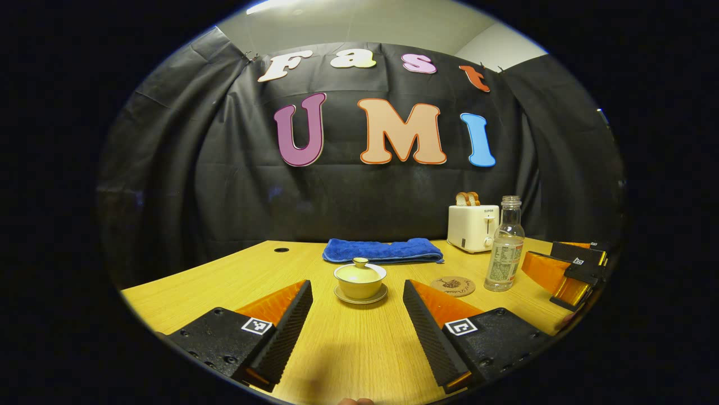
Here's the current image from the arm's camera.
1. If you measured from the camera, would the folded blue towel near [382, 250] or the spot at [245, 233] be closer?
The folded blue towel near [382, 250].
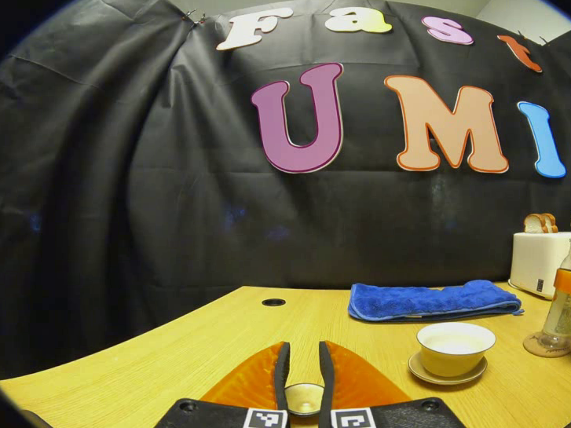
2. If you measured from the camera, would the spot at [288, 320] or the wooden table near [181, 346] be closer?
The wooden table near [181, 346].
